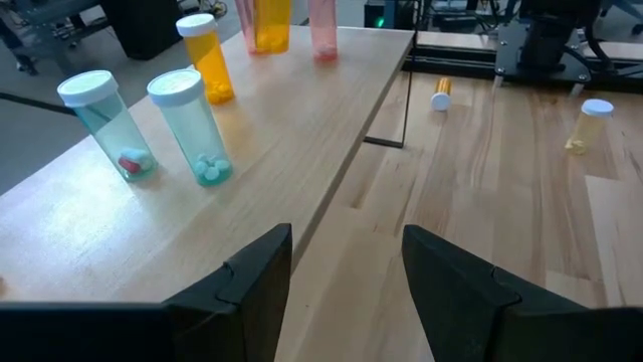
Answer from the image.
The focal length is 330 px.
Tell me the distance from the camera to the spot at x=539, y=278. Answer in centimeters. A rough figure will do. -> 28 centimetres.
Work out how far the spot at x=66, y=143 is from the camera's viewpoint. Answer in centimeters. A rough figure will do. -> Close to 210 centimetres.
Does the gap between the lens and the spot at x=521, y=166 exceed 70 centimetres? Answer yes or no. -> No.
